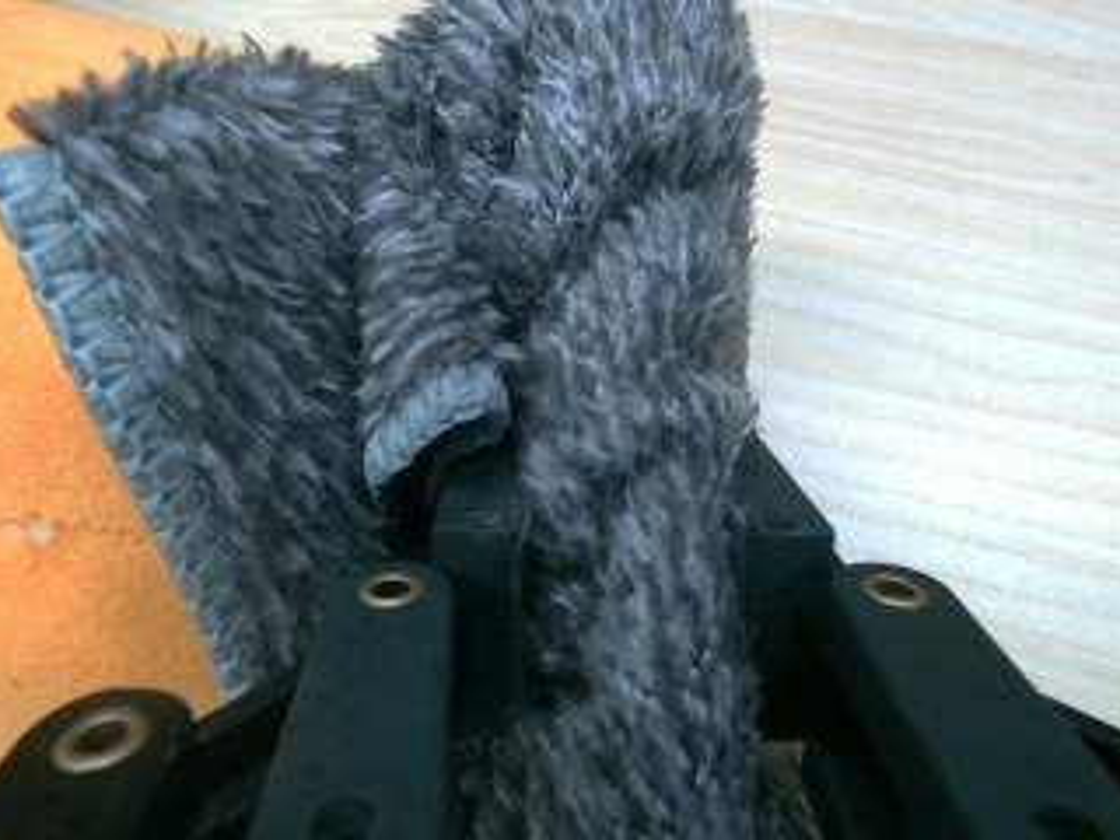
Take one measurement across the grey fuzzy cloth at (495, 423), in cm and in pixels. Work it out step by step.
Real size ≈ 7.3 cm
Edge pixels: (110, 445), (753, 410)
Apparent size = √((753 − 110)² + (445 − 410)²) = 644 px
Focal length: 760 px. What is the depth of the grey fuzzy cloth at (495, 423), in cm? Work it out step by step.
Depth = focal length × real size / apparent size = 760 × 7.3 / 644 = 8.6 cm
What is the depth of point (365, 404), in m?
0.09
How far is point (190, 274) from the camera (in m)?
0.09
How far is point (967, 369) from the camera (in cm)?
18.3
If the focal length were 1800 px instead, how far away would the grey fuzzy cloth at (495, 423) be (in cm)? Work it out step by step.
Depth = focal length × real size / apparent size = 1800 × 7.3 / 644 = 20.4 cm
